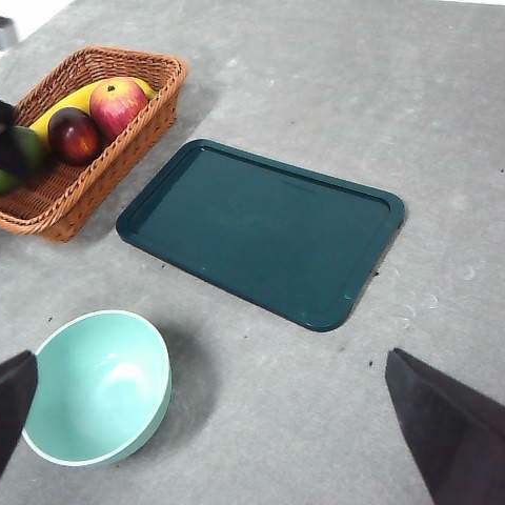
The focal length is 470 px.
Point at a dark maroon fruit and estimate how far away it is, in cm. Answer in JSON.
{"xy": [73, 134], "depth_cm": 54.2}
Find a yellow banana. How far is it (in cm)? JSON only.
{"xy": [71, 102], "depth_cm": 58.7}
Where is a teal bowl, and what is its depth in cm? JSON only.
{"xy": [100, 384], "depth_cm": 40.6}
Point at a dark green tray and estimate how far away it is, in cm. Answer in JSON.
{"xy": [261, 228], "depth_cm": 47.4}
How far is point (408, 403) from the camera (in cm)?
10.9
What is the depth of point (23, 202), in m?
0.566
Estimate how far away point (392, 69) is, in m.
0.580
